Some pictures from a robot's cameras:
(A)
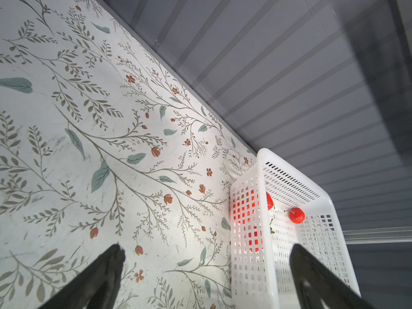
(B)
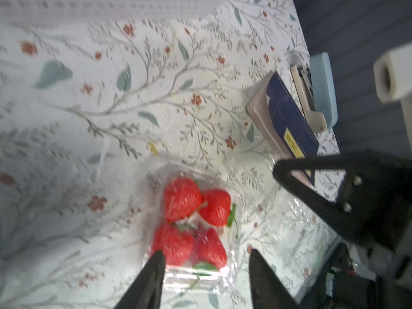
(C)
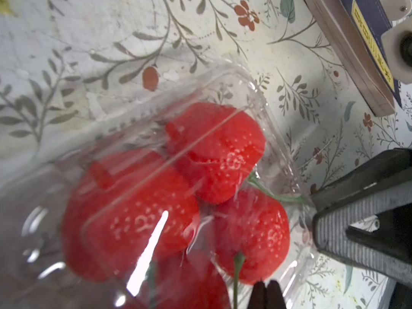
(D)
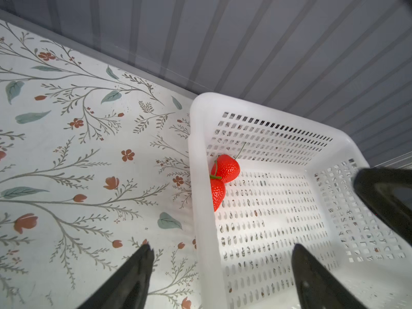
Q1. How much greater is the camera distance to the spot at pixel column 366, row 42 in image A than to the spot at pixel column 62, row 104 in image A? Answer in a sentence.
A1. The camera's distance to the spot at pixel column 366, row 42 in image A is greater than its distance to the spot at pixel column 62, row 104 in image A by 8.3cm.

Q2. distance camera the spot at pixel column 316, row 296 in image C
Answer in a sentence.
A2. The camera is separated from the spot at pixel column 316, row 296 in image C by 16.4cm.

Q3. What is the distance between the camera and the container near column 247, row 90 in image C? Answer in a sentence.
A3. The distance from the camera to the container near column 247, row 90 in image C is 15.3cm.

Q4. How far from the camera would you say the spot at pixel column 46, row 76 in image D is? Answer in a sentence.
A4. The camera is separated from the spot at pixel column 46, row 76 in image D by 24.7cm.

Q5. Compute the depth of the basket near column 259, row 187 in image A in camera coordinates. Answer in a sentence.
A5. The camera's distance to the basket near column 259, row 187 in image A comes out to 26.0cm.

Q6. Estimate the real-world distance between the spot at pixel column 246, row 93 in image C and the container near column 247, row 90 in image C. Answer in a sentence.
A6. From the spot at pixel column 246, row 93 in image C to the container near column 247, row 90 in image C it is 0.2cm.

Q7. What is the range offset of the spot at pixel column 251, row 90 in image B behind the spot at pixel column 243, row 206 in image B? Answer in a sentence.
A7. The spot at pixel column 251, row 90 in image B is farther from the camera than the spot at pixel column 243, row 206 in image B by 5.9cm.

